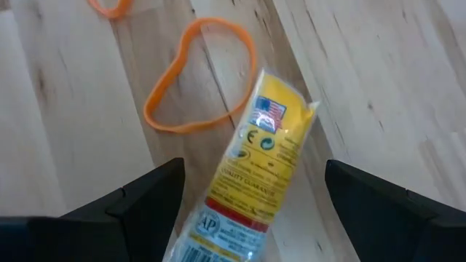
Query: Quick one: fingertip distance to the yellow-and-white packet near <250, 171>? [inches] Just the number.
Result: 0.5
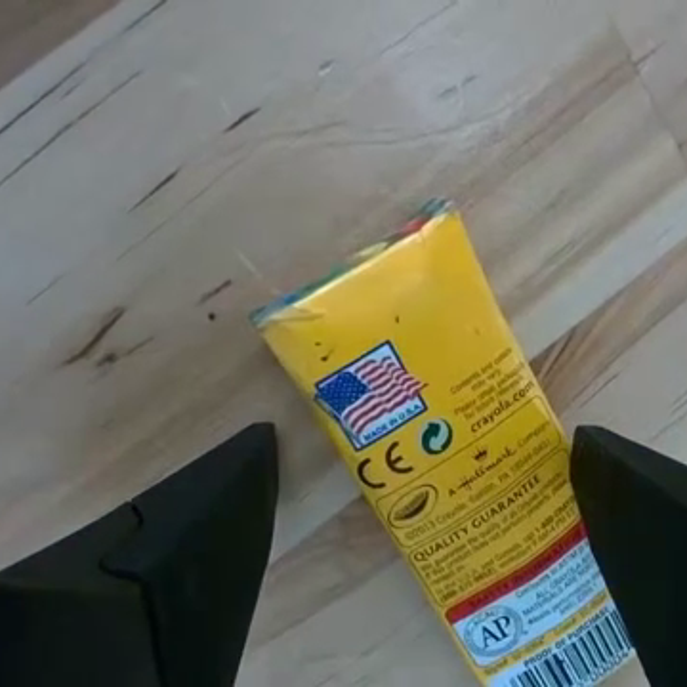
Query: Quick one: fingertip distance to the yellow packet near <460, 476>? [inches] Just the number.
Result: 0.6
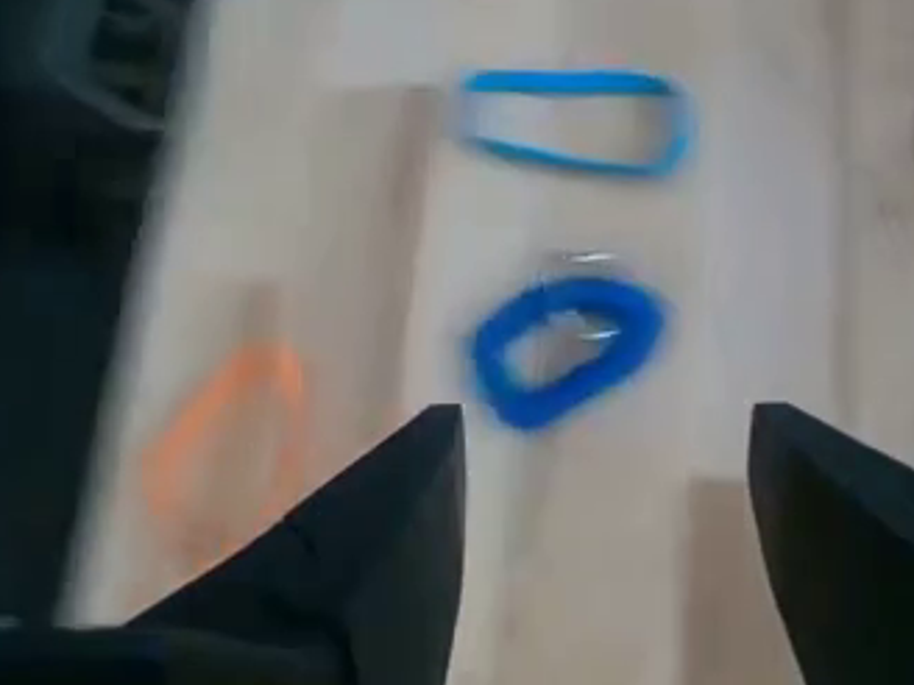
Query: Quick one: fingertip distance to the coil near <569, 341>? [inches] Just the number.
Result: 6.1
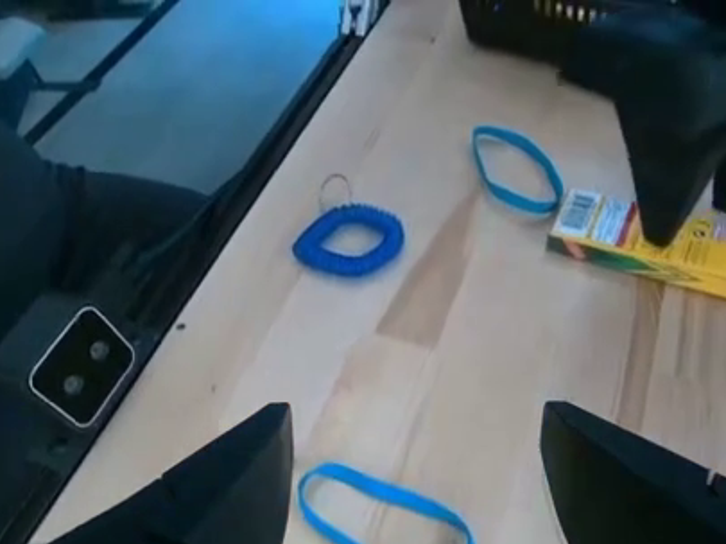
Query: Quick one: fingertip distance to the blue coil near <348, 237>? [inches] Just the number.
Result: 8.7
